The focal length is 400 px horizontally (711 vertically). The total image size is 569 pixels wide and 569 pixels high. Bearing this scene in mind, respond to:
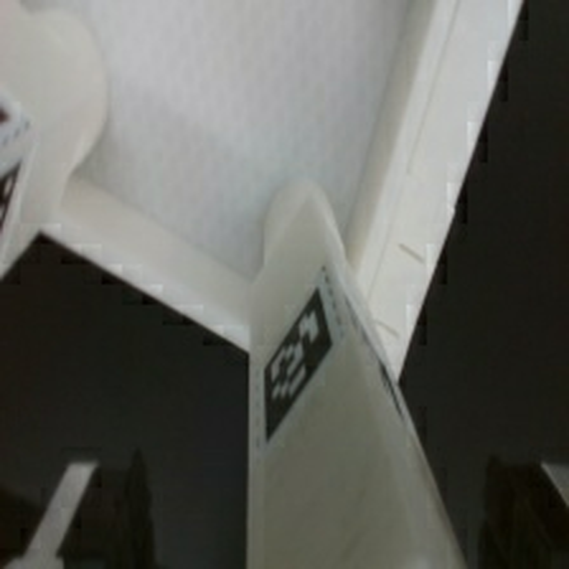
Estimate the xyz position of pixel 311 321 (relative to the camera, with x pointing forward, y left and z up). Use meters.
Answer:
(0.106, -0.006, -0.006)

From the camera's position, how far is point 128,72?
162 mm

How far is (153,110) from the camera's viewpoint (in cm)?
16.6

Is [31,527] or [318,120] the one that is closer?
[318,120]

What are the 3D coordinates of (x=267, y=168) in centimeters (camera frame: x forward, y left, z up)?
(17.4, 0.9, 2.7)

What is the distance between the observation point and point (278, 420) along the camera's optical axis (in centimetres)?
9.6

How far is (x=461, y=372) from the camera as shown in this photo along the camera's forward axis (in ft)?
0.671

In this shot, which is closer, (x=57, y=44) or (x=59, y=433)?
(x=57, y=44)

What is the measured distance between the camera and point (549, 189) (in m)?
0.185

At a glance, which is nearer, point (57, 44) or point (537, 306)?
point (57, 44)

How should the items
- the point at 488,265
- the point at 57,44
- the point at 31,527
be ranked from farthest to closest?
the point at 31,527
the point at 488,265
the point at 57,44

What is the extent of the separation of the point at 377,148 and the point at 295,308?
0.070m

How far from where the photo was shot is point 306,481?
0.079m

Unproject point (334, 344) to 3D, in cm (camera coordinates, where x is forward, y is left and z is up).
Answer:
(9.3, -1.1, -0.8)

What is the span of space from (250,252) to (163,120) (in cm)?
4.8

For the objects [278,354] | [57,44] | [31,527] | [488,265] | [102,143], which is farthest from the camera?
[31,527]

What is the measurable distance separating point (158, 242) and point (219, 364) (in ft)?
0.158

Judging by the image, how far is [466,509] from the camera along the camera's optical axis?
225 millimetres

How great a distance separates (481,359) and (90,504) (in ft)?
0.610

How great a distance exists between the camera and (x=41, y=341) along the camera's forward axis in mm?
189

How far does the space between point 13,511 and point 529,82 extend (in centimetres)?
27.6

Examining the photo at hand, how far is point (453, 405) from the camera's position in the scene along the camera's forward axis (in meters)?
0.209

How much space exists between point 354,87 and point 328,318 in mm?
87
